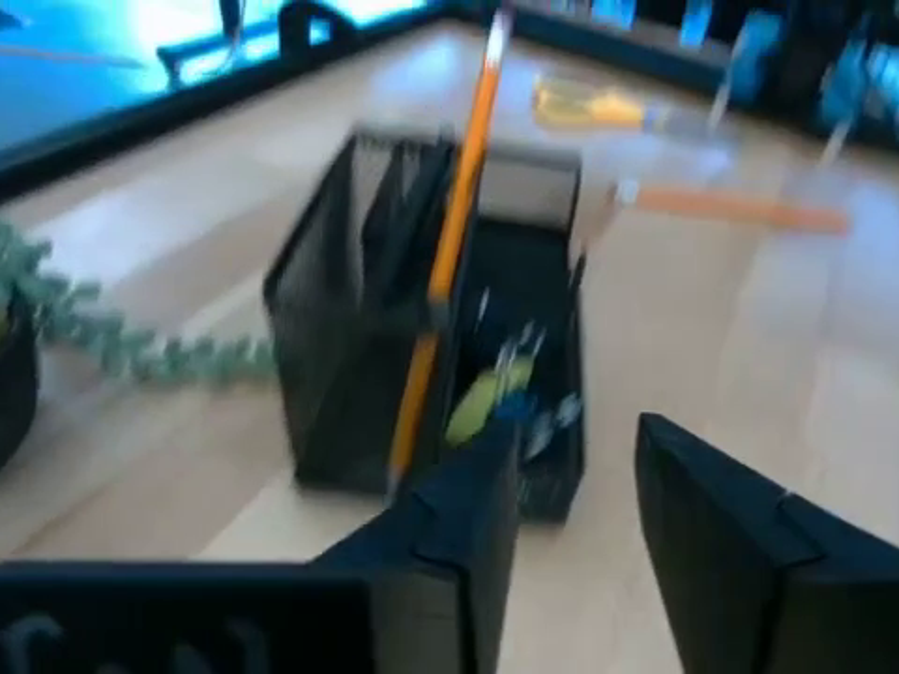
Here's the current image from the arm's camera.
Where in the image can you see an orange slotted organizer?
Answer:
not visible
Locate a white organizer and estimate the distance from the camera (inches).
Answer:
no white organizer visible
Do we move right or left to line up with the organizer at pixel (427, 319)?
Answer:
left
Point to an orange pencil, then give the depth in inches.
Answer:
(465, 169), 8.6 inches
